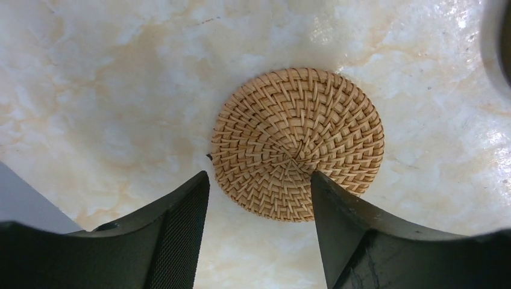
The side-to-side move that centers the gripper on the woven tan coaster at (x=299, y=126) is 0.8 inches to the right.
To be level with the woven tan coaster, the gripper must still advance 0.7 inches.
